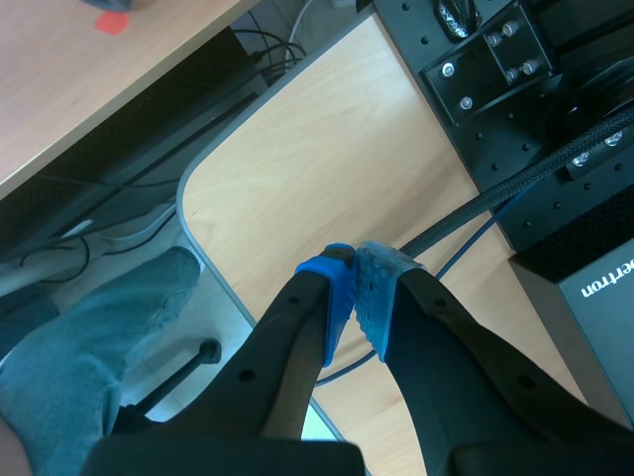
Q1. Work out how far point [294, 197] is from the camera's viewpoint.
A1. 345 millimeters

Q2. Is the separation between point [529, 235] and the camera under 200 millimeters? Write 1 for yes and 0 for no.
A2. 0

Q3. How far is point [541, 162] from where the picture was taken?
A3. 290 millimeters

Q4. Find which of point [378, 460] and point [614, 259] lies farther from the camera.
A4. point [378, 460]

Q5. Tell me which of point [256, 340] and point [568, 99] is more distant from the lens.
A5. point [568, 99]

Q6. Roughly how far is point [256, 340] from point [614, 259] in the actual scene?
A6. 301 millimeters

